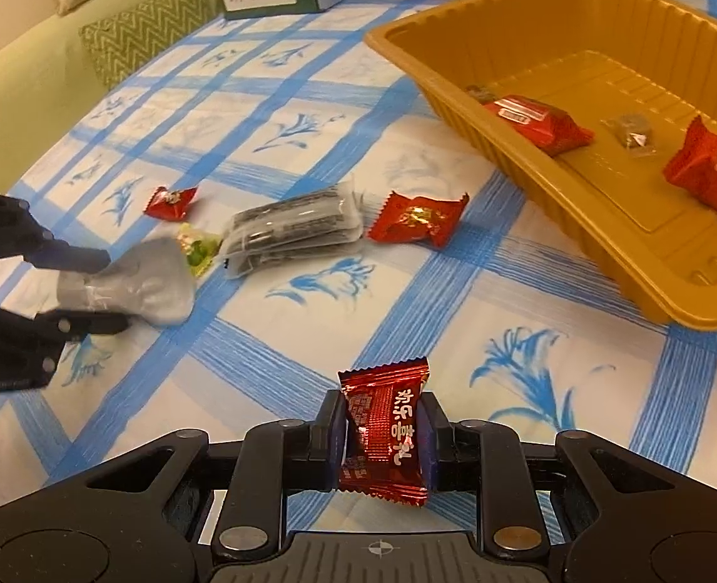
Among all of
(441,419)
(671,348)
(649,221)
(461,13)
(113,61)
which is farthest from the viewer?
(113,61)

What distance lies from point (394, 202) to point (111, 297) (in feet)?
0.583

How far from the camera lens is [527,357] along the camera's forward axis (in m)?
0.190

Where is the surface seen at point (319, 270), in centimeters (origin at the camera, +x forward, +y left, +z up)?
(25.2, 2.1, 1.1)

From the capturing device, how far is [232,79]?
0.452m

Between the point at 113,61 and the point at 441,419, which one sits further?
the point at 113,61

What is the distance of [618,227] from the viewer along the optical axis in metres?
0.139

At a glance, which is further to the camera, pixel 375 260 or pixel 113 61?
pixel 113 61

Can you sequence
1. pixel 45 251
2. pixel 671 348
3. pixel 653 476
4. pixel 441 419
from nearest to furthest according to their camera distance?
pixel 653 476
pixel 441 419
pixel 671 348
pixel 45 251

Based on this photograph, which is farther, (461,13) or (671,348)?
(461,13)

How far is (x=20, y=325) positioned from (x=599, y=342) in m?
0.274

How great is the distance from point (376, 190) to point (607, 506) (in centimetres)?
24.3

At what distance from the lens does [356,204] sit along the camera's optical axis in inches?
9.90

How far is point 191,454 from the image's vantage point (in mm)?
81

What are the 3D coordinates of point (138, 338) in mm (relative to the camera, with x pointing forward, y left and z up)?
(260, 132, -28)

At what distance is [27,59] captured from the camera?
100.7 centimetres

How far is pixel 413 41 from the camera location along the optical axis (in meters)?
0.283

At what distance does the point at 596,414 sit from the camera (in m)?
0.165

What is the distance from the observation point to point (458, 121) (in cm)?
26.4

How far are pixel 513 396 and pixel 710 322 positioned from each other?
0.088m

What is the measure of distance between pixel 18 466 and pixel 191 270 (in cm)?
17.4

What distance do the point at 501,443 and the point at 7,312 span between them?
9.09 inches

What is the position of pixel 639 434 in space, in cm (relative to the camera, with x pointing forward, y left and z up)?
(15.4, -10.9, -5.6)
